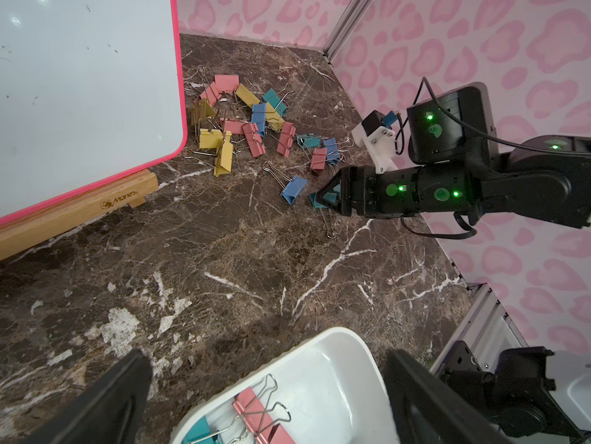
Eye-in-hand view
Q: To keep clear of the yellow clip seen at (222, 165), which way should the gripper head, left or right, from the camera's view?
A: right
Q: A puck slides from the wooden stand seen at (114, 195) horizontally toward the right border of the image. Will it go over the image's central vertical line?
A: yes
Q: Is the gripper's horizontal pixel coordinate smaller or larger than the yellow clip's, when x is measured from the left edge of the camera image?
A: larger
